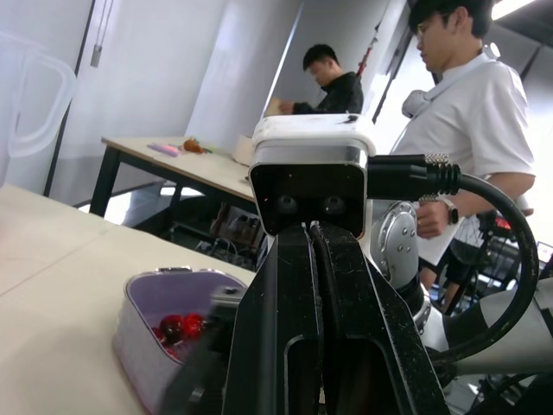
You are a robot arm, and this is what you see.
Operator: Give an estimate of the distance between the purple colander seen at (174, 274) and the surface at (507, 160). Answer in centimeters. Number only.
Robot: 86.7
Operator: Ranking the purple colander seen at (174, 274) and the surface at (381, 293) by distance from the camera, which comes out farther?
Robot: purple colander seen at (174, 274)
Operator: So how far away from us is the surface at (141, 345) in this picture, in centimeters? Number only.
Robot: 30.2
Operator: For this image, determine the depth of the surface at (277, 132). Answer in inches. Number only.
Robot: 4.9
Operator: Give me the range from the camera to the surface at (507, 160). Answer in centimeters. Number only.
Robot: 85.8
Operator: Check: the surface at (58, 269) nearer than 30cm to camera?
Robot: no
